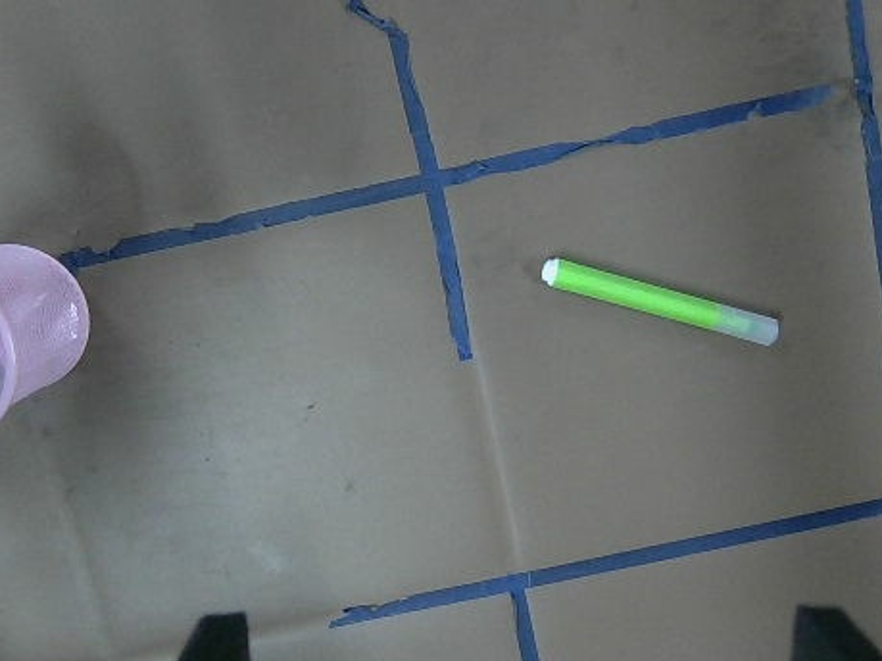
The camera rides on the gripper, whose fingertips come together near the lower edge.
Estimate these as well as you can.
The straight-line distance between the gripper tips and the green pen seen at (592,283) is thirty-four centimetres.
